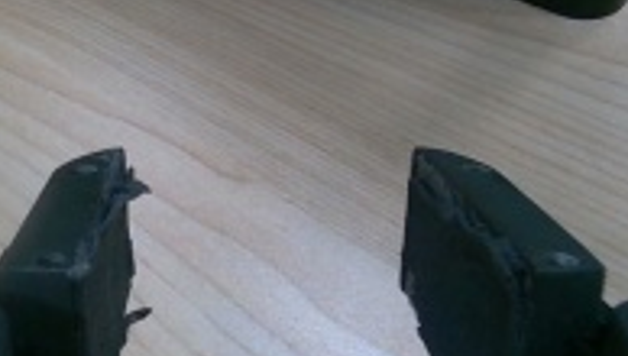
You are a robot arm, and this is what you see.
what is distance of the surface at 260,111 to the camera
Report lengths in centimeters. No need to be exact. Somewhere near 20 centimeters.
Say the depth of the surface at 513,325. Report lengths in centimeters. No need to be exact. Depth: 8 centimeters.
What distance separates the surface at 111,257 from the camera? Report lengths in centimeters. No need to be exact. That's 8 centimeters.
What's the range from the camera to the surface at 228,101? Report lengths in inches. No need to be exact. 8 inches, roughly.
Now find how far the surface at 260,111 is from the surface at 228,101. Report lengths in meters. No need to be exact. Approximately 0.01 meters.
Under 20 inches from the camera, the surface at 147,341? Yes.
